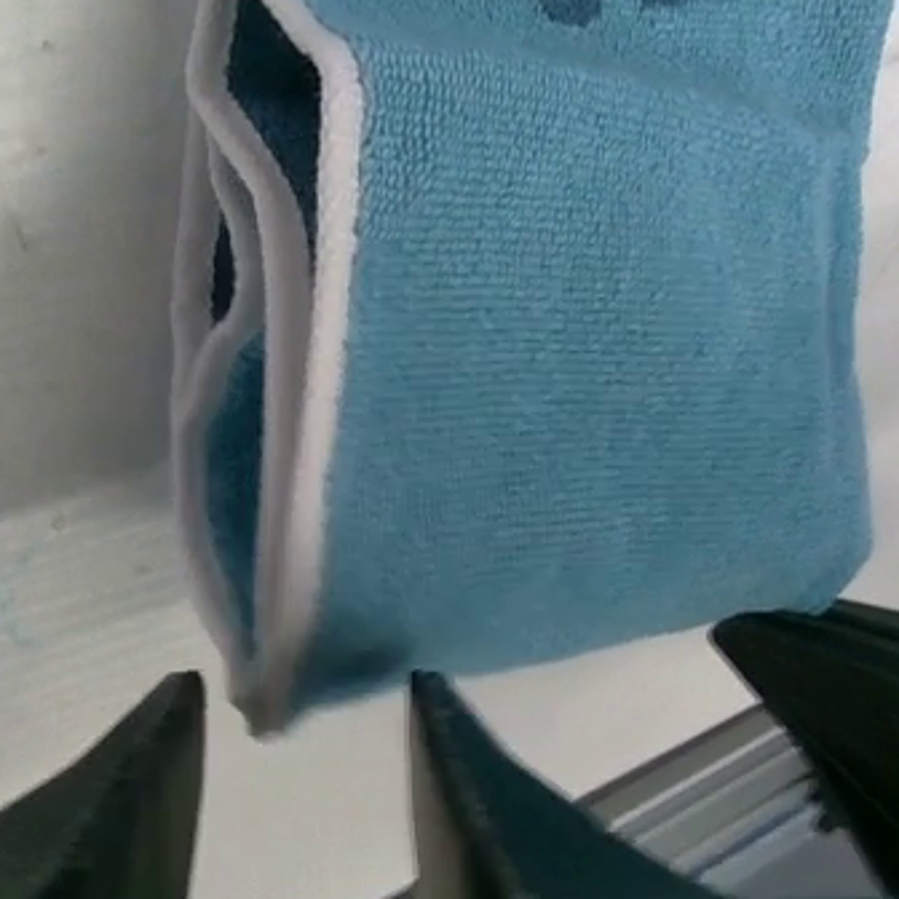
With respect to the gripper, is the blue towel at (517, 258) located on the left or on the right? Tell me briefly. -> Going by the photo, right.
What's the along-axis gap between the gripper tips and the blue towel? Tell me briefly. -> I'd say 0.033 m.
